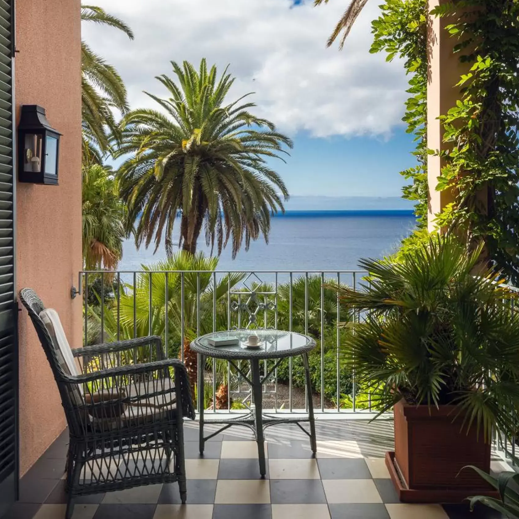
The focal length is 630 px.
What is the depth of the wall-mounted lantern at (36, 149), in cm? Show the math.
Endpoints: (40, 106), (35, 183)
True size ≈ 38.2 cm
Size in the image = √((40 - 35)² + (183 - 106)²) = 77 px
Depth = focal length · true size / size in the image = 630 · 38.2 / 77 = 312.5 cm
